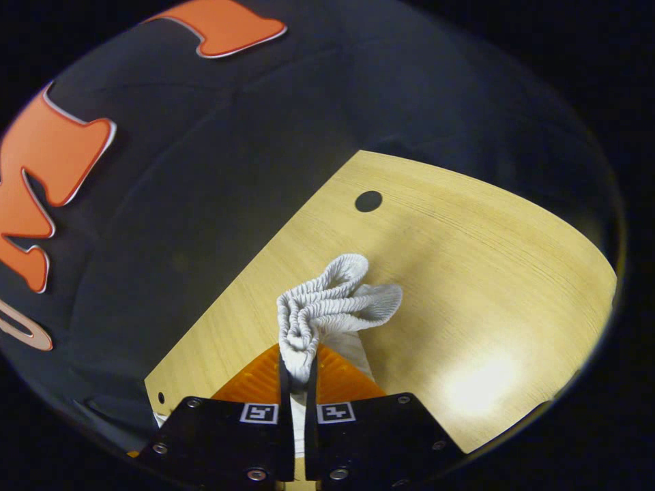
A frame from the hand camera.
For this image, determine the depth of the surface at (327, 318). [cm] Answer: about 15.8 centimetres
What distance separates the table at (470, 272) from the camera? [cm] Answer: about 18.8 centimetres
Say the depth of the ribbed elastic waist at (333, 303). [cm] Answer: about 16.7 centimetres
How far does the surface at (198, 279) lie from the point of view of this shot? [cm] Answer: about 37.4 centimetres
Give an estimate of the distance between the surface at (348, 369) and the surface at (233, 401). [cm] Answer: about 6.3 centimetres
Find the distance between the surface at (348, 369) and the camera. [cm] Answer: about 10.0 centimetres
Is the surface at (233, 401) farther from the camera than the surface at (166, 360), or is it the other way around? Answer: the surface at (166, 360)
